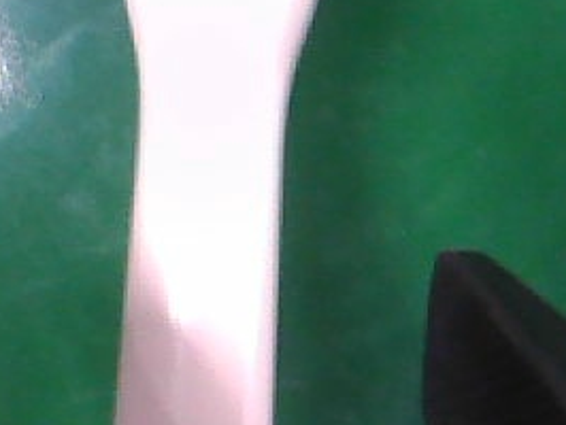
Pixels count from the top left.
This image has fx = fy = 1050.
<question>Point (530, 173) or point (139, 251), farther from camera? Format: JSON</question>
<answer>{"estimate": "point (530, 173)"}</answer>
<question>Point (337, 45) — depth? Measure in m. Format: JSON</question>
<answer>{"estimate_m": 0.227}</answer>
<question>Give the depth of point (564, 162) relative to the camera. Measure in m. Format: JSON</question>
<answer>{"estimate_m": 0.237}</answer>
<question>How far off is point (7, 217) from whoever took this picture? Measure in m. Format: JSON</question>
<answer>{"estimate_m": 0.233}</answer>
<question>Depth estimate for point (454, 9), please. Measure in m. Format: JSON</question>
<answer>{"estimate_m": 0.228}</answer>
